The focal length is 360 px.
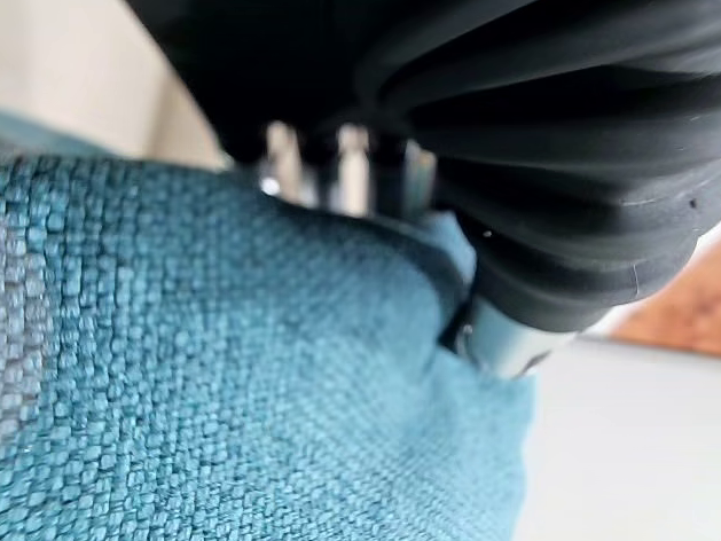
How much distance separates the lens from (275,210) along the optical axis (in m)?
0.088

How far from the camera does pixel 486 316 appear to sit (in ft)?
0.273

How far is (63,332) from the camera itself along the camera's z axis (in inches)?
2.66

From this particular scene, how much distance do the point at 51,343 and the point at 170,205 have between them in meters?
0.034

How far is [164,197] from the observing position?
7.8 cm

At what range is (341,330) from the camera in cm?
9.0

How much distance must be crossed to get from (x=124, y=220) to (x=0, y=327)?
27 millimetres

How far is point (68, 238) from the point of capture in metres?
0.069

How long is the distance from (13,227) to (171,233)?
0.082ft

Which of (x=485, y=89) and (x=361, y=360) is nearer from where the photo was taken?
(x=485, y=89)

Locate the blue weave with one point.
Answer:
(201, 375)

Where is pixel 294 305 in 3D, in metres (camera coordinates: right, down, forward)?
(-0.016, 0.008, 0.085)

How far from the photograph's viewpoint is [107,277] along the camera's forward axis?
2.78 inches

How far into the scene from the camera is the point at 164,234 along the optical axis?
3.01 inches

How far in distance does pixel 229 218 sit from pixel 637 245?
7.8cm

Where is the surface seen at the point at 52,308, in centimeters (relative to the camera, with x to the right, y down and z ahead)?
(-5.6, 0.7, 6.7)

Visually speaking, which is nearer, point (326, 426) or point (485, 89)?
point (485, 89)
